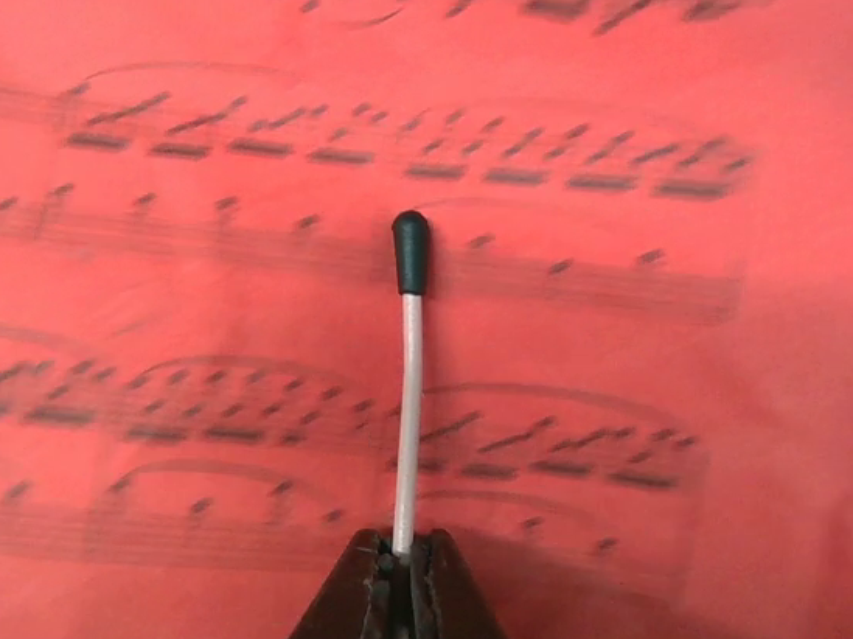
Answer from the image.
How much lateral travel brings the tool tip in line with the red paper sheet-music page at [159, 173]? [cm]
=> left 4.0 cm
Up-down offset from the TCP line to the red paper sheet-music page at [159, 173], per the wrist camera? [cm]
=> up 5.2 cm
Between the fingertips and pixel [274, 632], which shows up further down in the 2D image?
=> pixel [274, 632]
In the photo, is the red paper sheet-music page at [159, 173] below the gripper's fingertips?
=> no
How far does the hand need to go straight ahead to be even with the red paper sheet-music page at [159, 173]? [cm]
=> about 2.9 cm
